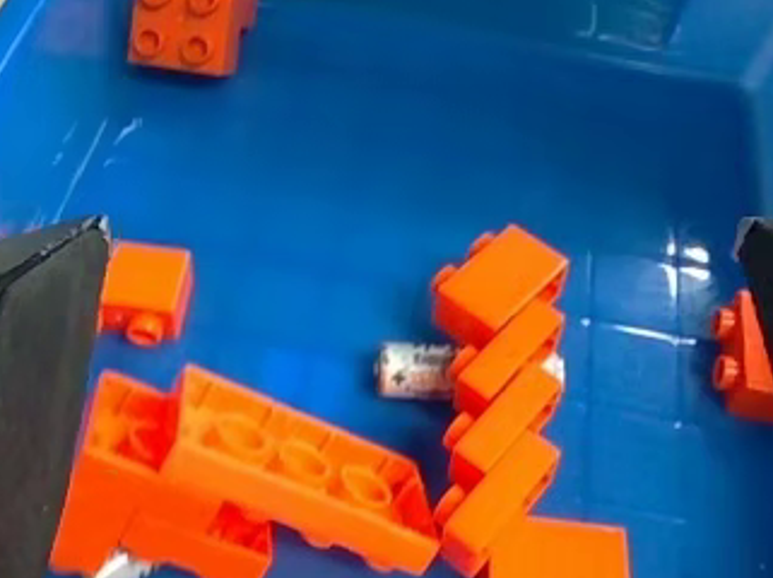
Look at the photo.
Distance of the battery from the lens? Tell me briefly. -> 227 millimetres.
What is the length of the orange blocks at its widest or tallest, whichever is longer? Tell me briefly. -> Roughly 60 millimetres at its longest.
Quick one: depth of the orange blocks? Answer in a sentence. -> It's roughly 192 millimetres from the lens.
